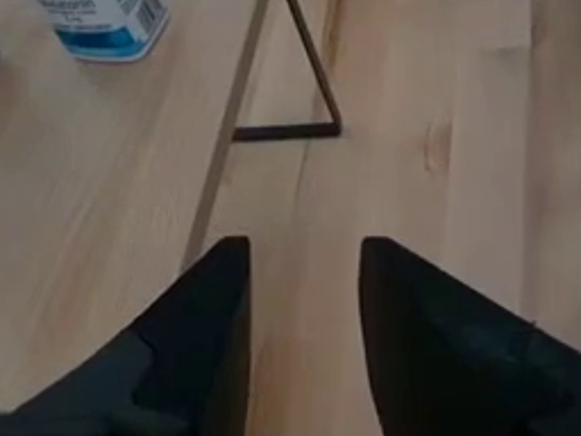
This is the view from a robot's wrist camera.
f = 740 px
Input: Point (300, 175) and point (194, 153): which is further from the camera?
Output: point (300, 175)
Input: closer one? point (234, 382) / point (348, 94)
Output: point (234, 382)
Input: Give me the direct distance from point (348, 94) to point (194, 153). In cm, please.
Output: 23
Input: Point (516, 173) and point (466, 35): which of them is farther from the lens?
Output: point (466, 35)
